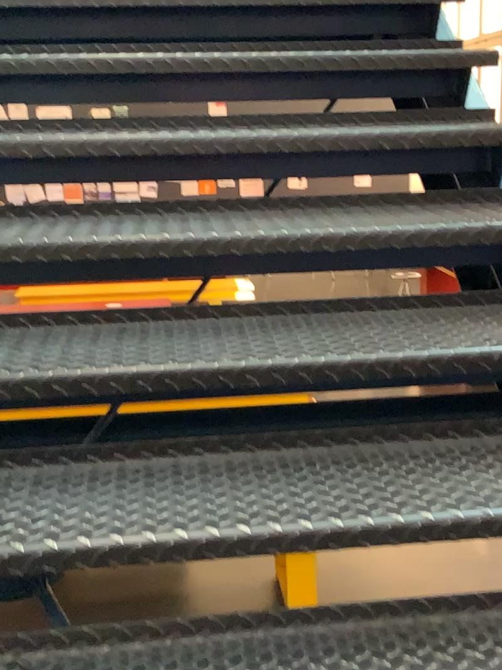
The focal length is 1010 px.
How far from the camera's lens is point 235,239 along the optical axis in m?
2.06

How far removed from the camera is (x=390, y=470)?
1.57 meters

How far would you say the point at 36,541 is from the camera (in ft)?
4.69

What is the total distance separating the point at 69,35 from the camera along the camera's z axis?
268 centimetres

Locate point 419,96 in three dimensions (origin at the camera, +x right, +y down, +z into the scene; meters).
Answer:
(0.43, -0.60, 2.58)

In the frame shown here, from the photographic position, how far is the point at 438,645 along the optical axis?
1368 millimetres

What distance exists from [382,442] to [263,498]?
0.29m

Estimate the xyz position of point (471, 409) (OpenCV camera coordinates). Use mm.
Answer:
(405, 136, 1829)

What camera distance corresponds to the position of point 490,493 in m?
1.46

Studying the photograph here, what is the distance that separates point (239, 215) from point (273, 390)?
1.50 ft

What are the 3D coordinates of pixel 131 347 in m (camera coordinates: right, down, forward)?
(-0.20, 0.02, 1.73)

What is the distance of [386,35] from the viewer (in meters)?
2.79

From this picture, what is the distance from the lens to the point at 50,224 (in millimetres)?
2035

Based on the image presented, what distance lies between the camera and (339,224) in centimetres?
206
